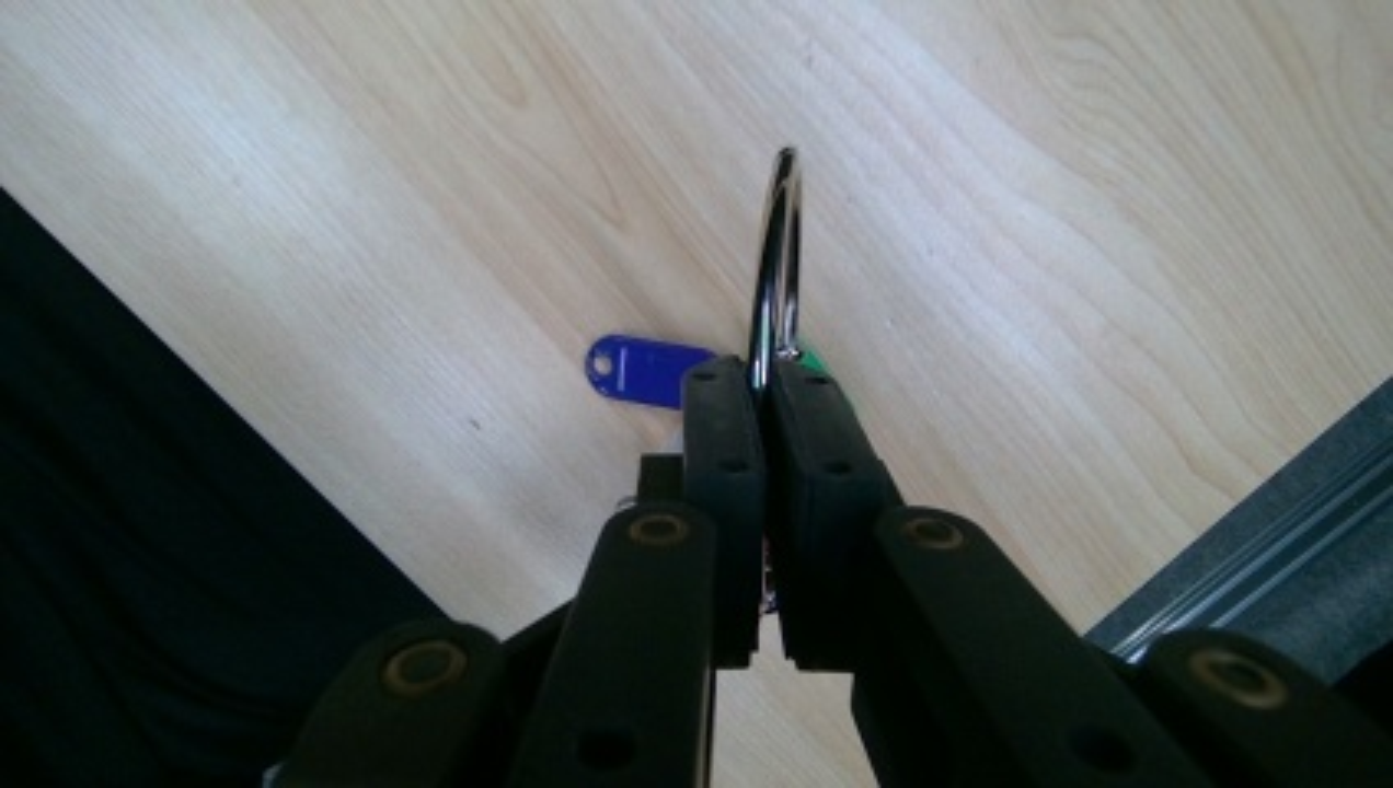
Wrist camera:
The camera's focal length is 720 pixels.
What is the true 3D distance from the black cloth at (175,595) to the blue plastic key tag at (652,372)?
18.6 cm
